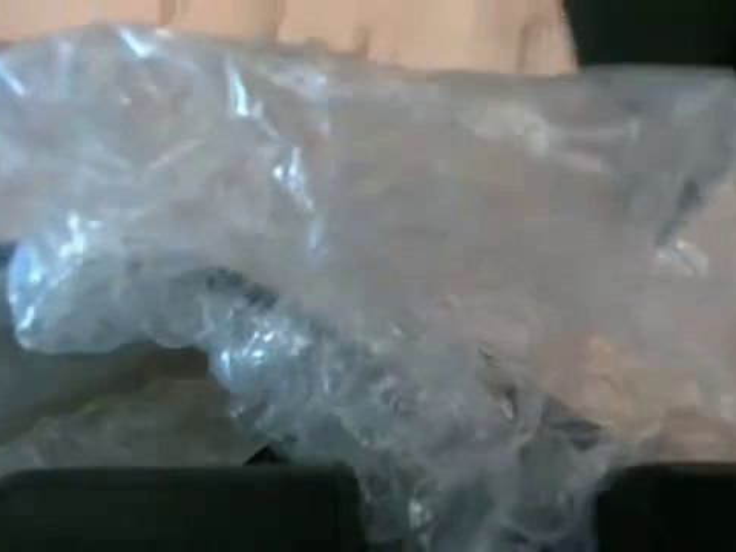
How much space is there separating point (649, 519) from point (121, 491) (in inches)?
1.54

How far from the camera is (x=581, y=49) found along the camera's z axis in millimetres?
117

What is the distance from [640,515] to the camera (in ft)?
0.128

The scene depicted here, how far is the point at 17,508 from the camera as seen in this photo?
35mm

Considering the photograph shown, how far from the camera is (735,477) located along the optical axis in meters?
0.035

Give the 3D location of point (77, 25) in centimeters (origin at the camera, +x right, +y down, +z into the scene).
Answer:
(-13.8, -11.9, 23.7)

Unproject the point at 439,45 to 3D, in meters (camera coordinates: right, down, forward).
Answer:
(0.035, -0.114, 0.245)

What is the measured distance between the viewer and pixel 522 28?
24.8 centimetres

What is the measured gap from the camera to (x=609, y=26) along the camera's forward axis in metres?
0.108

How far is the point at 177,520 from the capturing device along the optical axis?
0.114 feet

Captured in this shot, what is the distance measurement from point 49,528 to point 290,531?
1.7 cm

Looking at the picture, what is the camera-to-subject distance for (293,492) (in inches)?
1.34

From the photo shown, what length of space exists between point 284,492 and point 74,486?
1.4 cm

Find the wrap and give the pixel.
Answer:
[345, 262]
